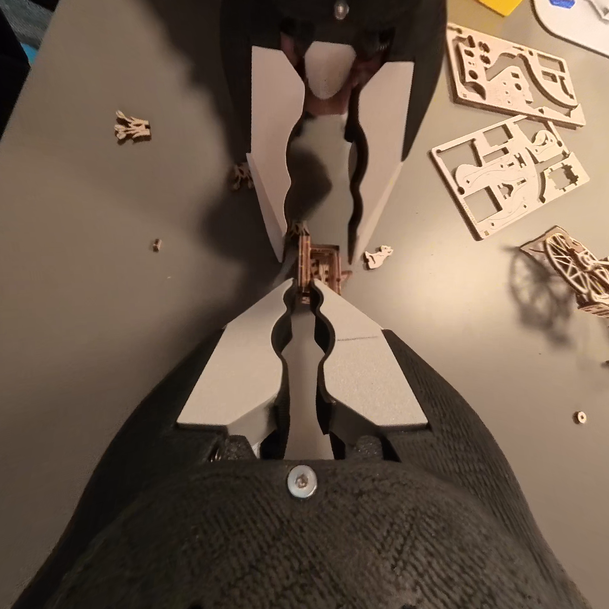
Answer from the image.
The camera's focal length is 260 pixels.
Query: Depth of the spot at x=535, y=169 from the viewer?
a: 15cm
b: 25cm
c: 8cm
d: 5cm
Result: b: 25cm
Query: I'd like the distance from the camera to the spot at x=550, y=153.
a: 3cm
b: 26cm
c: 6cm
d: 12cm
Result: b: 26cm
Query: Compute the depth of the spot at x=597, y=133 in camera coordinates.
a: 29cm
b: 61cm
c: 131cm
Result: a: 29cm
